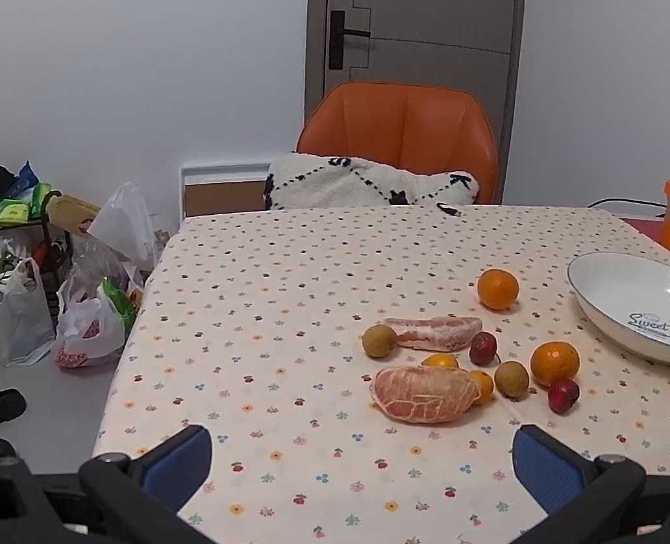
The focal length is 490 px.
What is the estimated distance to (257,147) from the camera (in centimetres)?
183.1

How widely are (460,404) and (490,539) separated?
0.319ft

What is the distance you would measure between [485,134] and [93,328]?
1.34m

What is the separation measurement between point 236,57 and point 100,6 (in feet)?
1.92

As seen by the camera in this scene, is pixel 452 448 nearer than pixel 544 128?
Yes

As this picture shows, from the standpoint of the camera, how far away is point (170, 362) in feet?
1.21

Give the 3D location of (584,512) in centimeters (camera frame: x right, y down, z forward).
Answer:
(4.3, 4.1, 6.8)

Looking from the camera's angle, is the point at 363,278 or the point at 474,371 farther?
the point at 363,278

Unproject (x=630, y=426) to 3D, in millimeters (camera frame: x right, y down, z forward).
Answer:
(221, 112, 299)

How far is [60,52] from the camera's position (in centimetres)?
149.7

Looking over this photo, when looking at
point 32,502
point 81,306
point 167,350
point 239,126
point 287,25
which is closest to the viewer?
point 32,502

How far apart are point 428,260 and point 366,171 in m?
0.55

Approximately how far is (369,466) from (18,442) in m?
1.39

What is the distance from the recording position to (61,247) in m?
1.72

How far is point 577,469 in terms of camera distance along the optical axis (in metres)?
0.10

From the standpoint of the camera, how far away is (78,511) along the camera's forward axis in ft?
0.27

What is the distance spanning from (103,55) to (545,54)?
5.502 feet

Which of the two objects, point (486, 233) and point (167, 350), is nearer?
point (167, 350)

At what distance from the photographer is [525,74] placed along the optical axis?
1773 mm

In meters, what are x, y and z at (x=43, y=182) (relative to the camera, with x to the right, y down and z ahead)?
(-1.187, -0.386, 1.692)

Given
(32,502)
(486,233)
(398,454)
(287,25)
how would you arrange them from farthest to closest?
(287,25) > (486,233) > (398,454) > (32,502)

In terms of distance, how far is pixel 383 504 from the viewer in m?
0.25

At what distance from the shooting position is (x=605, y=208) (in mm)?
1383
